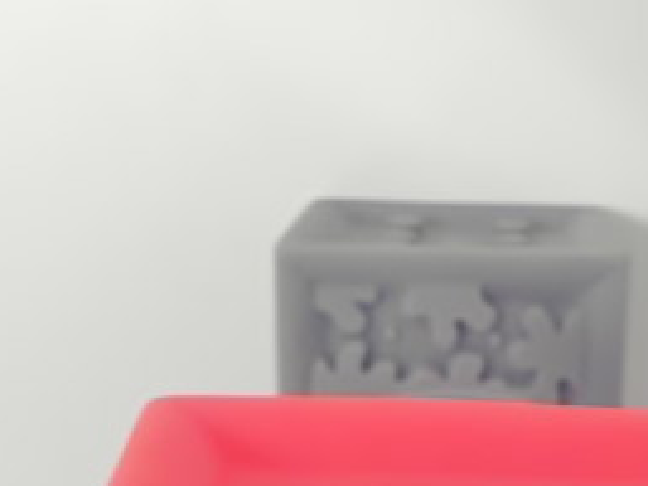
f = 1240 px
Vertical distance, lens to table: 0.246 metres
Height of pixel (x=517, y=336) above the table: 0.049 metres
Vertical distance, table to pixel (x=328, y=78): 0.000 metres
